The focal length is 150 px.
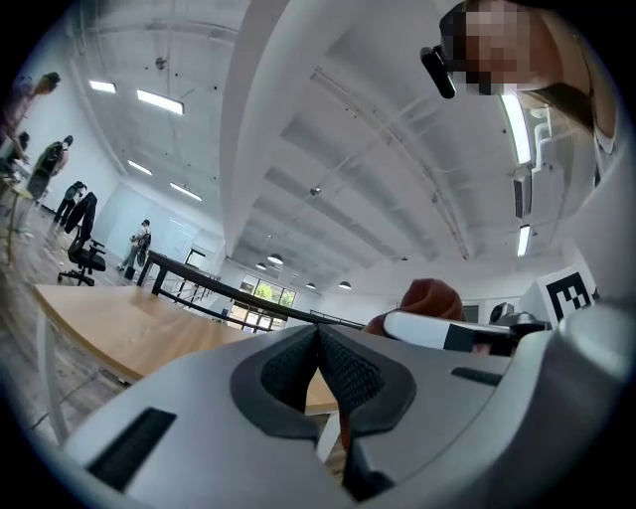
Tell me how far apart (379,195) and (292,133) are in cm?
218.5

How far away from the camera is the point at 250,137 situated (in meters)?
1.353

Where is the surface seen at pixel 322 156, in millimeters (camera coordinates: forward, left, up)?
(2672, -108, 1889)

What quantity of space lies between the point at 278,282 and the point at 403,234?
6.282m

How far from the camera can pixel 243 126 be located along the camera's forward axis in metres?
1.046

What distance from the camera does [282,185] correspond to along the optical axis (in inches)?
147.83

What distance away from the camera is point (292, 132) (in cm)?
235.3

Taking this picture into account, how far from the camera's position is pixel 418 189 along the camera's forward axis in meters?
2.525

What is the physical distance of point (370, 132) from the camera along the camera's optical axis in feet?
6.374

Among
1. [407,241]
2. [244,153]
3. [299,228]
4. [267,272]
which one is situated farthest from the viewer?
[267,272]

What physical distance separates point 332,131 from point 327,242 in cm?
371.8

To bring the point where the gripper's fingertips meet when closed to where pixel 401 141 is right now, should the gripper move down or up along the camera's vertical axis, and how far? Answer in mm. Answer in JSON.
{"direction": "up", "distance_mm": 1772}

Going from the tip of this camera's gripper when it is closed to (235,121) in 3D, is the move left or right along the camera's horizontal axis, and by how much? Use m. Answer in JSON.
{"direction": "left", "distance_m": 0.708}

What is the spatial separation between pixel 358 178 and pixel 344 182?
1.051ft

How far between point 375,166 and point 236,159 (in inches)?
92.03

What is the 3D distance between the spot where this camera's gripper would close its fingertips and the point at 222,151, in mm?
1927

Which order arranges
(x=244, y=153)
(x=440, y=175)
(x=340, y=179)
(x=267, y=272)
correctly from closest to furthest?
(x=244, y=153)
(x=440, y=175)
(x=340, y=179)
(x=267, y=272)

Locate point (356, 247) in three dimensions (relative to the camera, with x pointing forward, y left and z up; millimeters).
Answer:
(5198, -1381, 193)

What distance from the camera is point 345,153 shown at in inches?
96.99

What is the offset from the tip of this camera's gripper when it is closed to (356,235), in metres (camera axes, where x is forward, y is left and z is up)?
(4.381, -1.189, 0.585)

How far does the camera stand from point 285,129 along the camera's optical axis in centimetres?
231.6

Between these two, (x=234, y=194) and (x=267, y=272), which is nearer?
(x=234, y=194)

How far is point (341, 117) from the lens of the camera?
6.146 feet

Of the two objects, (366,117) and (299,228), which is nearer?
(366,117)

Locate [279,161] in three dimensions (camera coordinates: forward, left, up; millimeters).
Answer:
(3072, 845, 2070)

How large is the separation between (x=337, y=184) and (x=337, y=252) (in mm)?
3080

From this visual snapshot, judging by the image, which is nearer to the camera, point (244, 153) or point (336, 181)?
point (244, 153)
